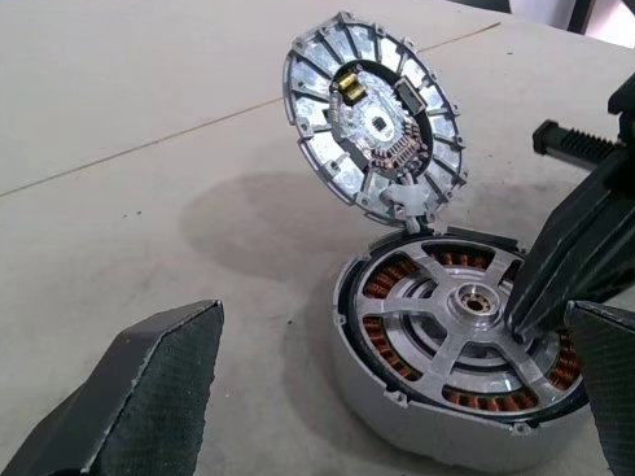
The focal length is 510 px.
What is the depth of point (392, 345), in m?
0.16
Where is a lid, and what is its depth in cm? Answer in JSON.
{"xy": [372, 116], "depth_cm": 20.2}
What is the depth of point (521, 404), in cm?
14.9
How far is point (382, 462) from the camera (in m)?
0.16
